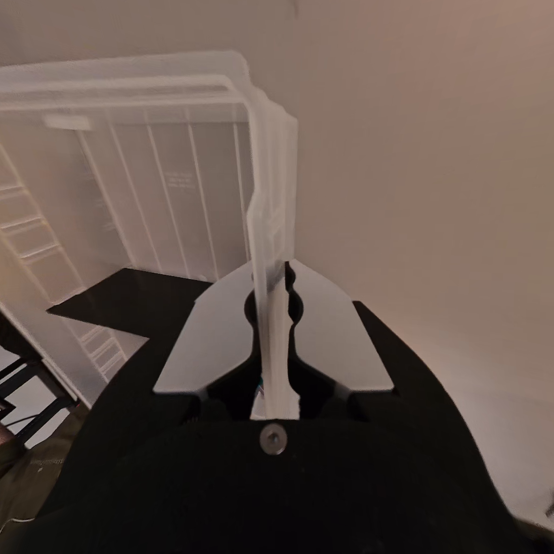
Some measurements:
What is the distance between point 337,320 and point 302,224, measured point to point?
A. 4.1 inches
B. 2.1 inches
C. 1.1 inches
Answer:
A
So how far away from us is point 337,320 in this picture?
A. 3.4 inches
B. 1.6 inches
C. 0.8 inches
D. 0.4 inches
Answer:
A
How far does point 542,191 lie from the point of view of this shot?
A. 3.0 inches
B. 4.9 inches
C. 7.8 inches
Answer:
B
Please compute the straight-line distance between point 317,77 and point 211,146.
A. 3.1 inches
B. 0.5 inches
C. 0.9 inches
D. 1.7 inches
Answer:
A
